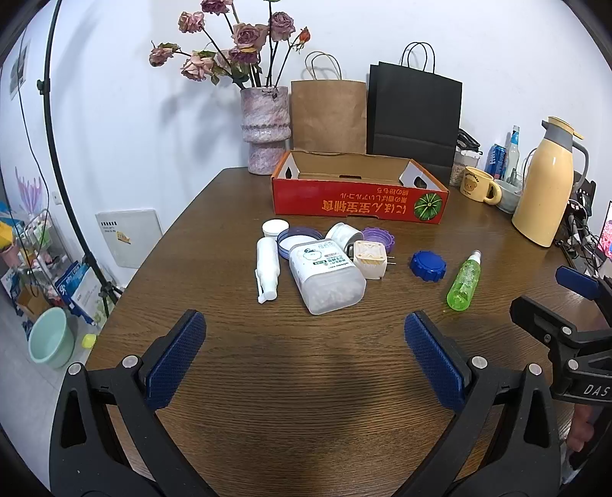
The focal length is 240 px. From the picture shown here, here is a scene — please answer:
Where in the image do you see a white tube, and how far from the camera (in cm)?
(267, 268), 27.3 cm

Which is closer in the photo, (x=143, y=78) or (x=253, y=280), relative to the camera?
(x=253, y=280)

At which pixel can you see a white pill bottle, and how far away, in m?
(325,275), 0.232 m

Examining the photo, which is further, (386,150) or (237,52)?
(386,150)

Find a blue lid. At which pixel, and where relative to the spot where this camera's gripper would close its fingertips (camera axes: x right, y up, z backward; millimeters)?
[428, 266], offset (167, 3, -152)

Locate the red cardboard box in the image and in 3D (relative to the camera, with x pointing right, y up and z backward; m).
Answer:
[360, 205], at (0.097, 0.065, -0.399)

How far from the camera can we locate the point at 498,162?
0.582m

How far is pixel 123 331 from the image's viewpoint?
0.204 metres

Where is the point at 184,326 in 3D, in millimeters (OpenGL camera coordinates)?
(-50, -36, -86)

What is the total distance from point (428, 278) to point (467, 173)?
0.450 metres

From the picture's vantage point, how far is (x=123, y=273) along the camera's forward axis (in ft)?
3.298

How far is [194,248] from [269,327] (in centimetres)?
19.1

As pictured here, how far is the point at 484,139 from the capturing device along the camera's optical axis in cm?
59.2

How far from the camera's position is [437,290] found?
0.268 metres

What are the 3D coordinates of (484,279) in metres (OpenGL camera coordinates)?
(0.276, -0.056, -0.279)

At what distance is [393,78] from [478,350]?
59.1cm

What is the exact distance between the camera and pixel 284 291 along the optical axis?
272 mm

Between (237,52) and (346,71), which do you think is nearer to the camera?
(237,52)

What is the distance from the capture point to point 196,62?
13.51 inches

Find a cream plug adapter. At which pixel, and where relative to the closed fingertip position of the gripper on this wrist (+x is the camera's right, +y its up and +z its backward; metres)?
[370, 258], offset (0.079, 0.015, -0.143)

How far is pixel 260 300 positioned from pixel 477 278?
0.278 m

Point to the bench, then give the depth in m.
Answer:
[291, 382], 0.181 m

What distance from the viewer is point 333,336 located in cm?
22.2
